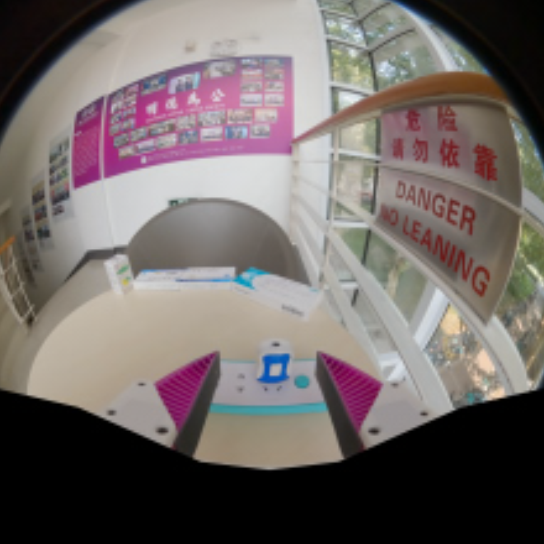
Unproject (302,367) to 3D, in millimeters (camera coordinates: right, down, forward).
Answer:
(35, 108, 227)

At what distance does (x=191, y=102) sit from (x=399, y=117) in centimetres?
210.7

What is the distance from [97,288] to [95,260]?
882 mm

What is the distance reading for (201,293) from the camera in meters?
0.401

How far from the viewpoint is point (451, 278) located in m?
0.248

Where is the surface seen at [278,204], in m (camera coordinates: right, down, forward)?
(0.063, -0.685, 2.108)

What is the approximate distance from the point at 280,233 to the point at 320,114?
1.600 meters

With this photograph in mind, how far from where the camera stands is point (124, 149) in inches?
65.56

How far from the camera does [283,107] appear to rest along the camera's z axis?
5.332 ft

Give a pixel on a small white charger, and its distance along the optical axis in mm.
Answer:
(273,367), 193 mm

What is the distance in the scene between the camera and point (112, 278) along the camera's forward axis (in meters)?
0.365

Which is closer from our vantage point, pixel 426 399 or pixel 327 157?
pixel 426 399

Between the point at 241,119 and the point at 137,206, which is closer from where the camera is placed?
the point at 241,119

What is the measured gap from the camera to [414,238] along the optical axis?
0.348m

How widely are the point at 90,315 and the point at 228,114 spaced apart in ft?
6.798

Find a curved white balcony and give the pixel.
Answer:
(394, 302)

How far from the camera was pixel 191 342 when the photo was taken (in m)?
0.290

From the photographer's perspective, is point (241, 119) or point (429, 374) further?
point (241, 119)

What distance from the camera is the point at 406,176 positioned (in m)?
0.341
